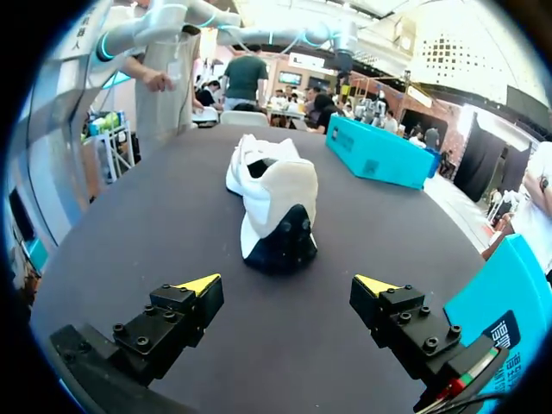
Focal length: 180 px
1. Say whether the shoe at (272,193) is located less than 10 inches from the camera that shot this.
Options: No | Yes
Yes
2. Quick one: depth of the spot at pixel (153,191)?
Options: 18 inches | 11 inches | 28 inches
11 inches
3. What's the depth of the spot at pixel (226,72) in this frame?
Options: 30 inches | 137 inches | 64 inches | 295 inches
64 inches
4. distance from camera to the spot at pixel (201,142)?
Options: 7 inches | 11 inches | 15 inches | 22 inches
22 inches
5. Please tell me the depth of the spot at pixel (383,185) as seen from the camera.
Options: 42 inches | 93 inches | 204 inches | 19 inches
19 inches
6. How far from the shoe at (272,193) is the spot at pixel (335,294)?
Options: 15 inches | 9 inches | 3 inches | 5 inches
5 inches
